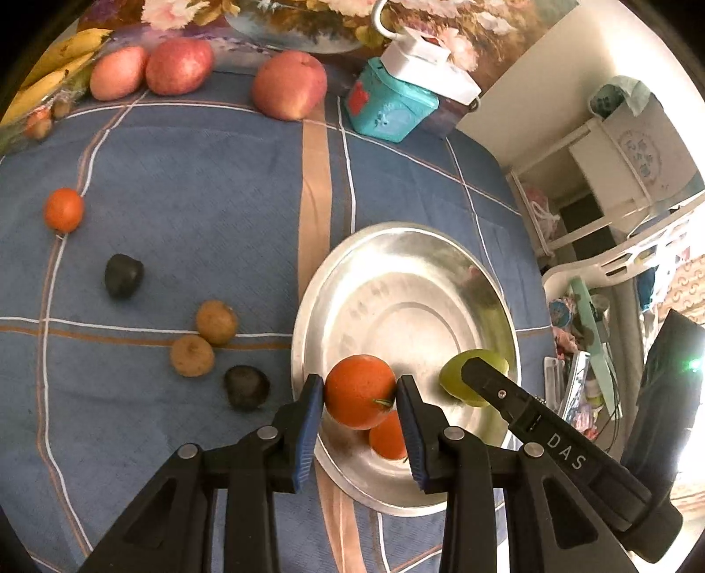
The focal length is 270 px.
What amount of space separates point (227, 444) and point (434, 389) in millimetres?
172

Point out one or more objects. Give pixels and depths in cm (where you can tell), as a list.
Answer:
- orange tangerine (359, 390): 11.6 cm
- teal box (388, 106): 23.0 cm
- steel bowl (410, 273): 24.1 cm
- basket (617, 260)
- green fruit (454, 375): 21.1 cm

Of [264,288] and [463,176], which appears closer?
[264,288]

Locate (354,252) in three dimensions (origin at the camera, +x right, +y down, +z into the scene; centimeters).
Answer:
(-0.1, -4.0, 18.5)

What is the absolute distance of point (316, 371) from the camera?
0.170m

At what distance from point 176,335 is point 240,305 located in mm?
47

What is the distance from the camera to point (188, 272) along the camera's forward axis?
15.2cm

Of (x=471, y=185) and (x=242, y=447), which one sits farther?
(x=471, y=185)

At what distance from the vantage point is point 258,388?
14.5 centimetres

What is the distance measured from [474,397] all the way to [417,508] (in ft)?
0.347

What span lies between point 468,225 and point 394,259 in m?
0.159

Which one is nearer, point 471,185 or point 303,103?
point 303,103

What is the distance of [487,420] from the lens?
23.5 centimetres

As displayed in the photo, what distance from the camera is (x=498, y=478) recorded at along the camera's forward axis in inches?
2.35

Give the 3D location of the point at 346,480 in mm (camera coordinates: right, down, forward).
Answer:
(-6, 100, 136)

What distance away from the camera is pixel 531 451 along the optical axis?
0.060 metres

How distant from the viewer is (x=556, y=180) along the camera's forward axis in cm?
53.3

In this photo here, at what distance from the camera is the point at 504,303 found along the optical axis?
257mm
